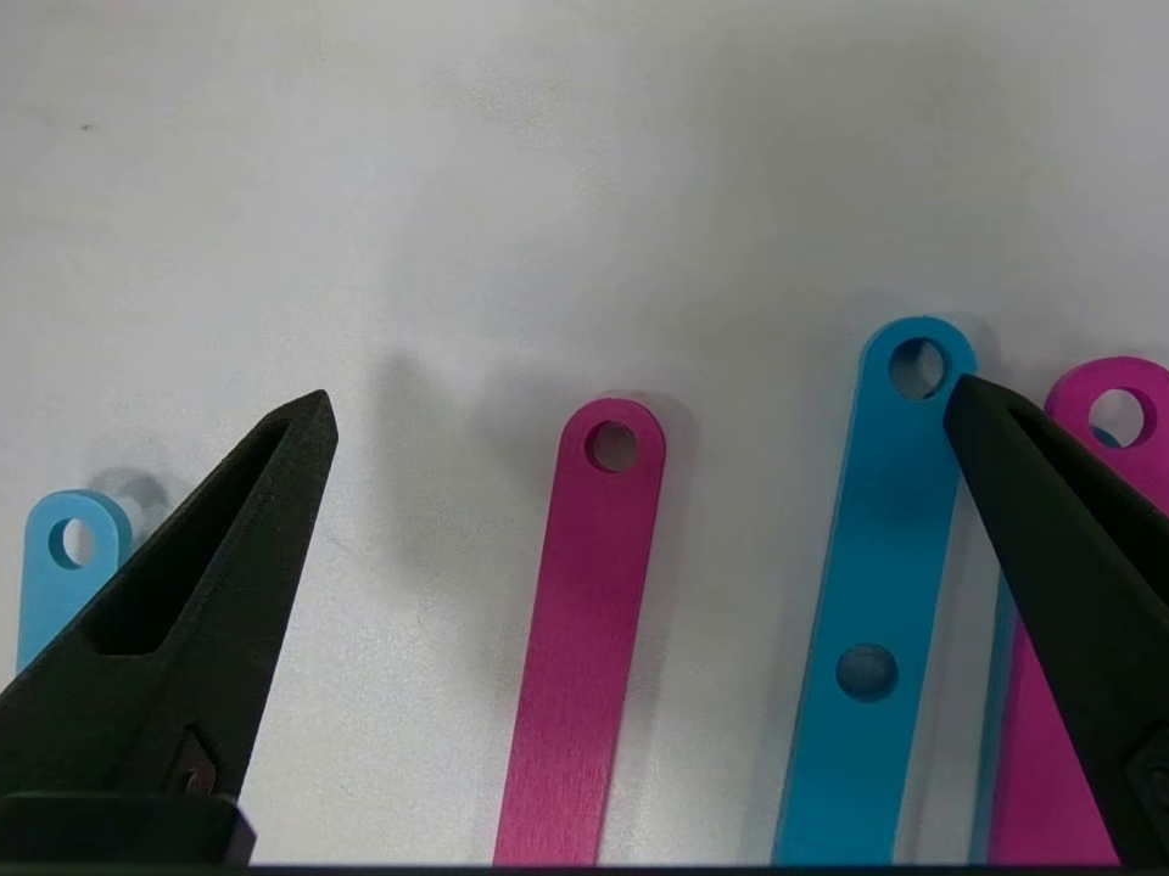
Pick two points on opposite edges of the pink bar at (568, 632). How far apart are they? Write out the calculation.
True size ≈ 1.8 cm
Edge pixels: (531, 627), (633, 643)
Size in pixels = √((633 − 531)² + (643 − 627)²) = 103 px
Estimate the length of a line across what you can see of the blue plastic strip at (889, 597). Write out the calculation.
True size ≈ 1.8 cm
Edge pixels: (821, 585), (934, 605)
Size in pixels = √((934 − 821)² + (605 − 585)²) = 115 px
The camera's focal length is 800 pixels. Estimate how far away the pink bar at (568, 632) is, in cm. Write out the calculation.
Distance from the camera = focal length × true size ÷ size in pixels = 800 × 1.8 ÷ 103 = 14.0 cm
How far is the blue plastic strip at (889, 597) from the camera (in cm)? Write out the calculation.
Distance from the camera = focal length × true size ÷ size in pixels = 800 × 1.8 ÷ 115 = 12.5 cm
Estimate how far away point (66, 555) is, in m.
0.150
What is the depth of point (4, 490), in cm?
16.2
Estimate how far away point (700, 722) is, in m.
0.141
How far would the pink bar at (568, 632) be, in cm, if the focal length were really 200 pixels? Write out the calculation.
Distance from the camera = focal length × true size ÷ size in pixels = 200 × 1.8 ÷ 103 = 3.5 cm
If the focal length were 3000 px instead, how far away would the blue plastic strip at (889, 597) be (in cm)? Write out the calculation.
Distance from the camera = focal length × true size ÷ size in pixels = 3000 × 1.8 ÷ 115 = 47.0 cm
